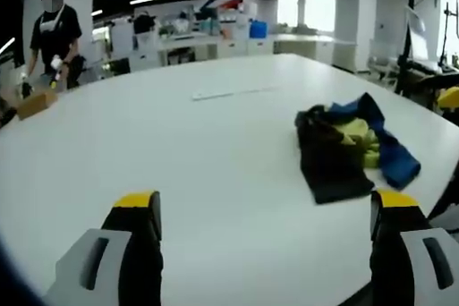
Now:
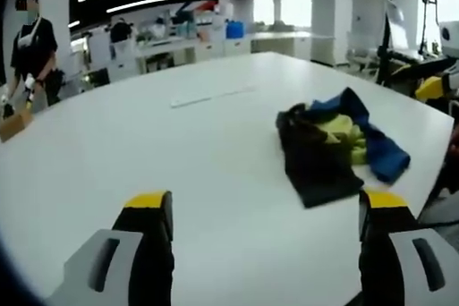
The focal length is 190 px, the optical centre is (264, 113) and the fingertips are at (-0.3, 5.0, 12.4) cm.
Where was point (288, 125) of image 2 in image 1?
[307, 124]
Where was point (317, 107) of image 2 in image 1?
[335, 110]
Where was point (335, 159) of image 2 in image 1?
[350, 160]
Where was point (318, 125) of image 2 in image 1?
[336, 126]
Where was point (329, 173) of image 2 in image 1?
[343, 172]
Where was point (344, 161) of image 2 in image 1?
[357, 163]
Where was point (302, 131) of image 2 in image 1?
[320, 131]
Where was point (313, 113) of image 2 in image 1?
[332, 114]
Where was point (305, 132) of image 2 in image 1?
[323, 132]
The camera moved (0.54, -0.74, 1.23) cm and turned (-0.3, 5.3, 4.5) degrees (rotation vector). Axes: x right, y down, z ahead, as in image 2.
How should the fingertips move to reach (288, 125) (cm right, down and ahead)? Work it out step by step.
In image 1: (307, 124)
Lens distortion: small
With the camera's turn undone = (307, 124) rotated by (0.3, -5.3, -4.5) degrees = (290, 120)
Disparity in y = 120 - 125 = -5 px, too small to triangulate
Depth ~ 30.9 cm
Right of the camera ~ 4.0 cm
Down from the camera ~ 2.1 cm
Offset = (right, down, depth) - fingertips = (4.0, 2.1, 30.9) - (-0.3, 5.0, 12.4) = (4.3, -2.9, 18.5) cm
Would the fingertips close on that exact spot? no
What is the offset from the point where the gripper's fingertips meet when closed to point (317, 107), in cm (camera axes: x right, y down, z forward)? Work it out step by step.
In image 1: (335, 110)
Lens distortion: small
With the camera's turn undone = (335, 110) rotated by (0.3, -5.3, -4.5) degrees = (315, 104)
Disparity in y = 104 - 107 = -3 px, too small to triangulate
Depth ~ 34.8 cm
Right of the camera ~ 9.9 cm
Down from the camera ~ -1.0 cm
Offset = (right, down, depth) - fingertips = (9.9, -1.0, 34.8) - (-0.3, 5.0, 12.4) = (10.2, -6.0, 22.4) cm
Would the fingertips close on that exact spot? no
